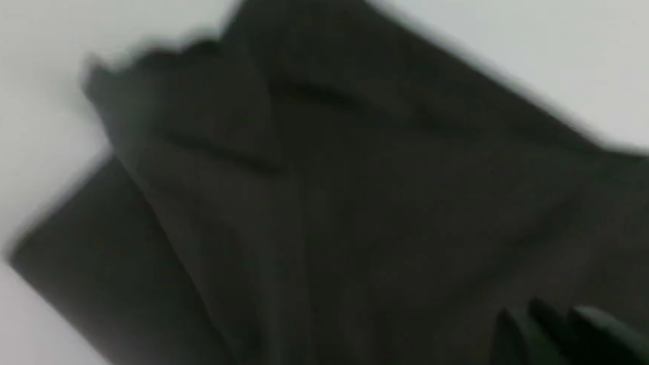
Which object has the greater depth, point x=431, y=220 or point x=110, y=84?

point x=110, y=84

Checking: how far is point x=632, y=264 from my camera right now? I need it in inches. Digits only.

12.5

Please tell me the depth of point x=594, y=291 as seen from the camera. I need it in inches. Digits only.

12.5

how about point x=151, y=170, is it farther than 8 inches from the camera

Yes

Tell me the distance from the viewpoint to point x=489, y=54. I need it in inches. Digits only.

13.8

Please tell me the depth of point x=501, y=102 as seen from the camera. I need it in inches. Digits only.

13.5

